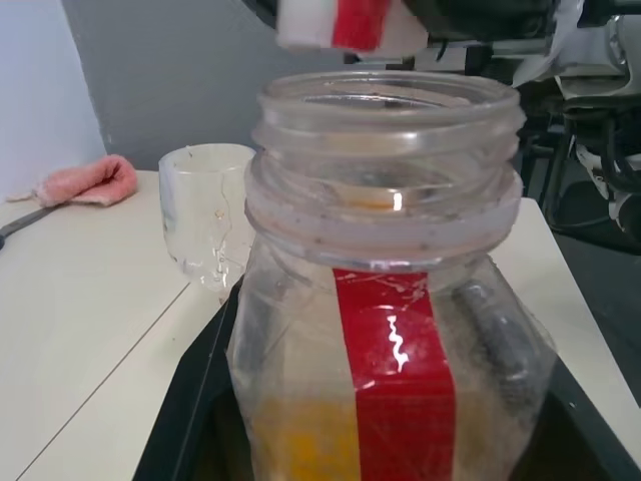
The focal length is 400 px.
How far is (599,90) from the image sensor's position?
0.233m

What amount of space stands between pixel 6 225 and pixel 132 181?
182 millimetres

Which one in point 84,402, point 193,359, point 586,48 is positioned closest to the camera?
point 193,359

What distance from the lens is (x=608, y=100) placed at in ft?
0.766

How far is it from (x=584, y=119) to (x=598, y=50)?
52 mm

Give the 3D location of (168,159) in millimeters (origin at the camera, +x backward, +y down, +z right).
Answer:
(-233, -48, -93)

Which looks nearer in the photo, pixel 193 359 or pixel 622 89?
pixel 193 359

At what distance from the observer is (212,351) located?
6.7cm

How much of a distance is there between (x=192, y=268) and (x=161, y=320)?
0.478 ft

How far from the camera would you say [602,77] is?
227mm

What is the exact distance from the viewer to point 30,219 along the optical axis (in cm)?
57.0

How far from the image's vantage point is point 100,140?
817 millimetres

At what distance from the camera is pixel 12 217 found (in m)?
0.578

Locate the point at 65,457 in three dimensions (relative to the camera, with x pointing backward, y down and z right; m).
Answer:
(-0.256, 0.140, -0.170)

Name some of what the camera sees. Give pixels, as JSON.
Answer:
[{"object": "wine glass", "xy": [205, 215]}]

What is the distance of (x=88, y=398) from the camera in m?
0.298

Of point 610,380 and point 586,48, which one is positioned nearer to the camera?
point 586,48

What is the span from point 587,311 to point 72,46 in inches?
35.91
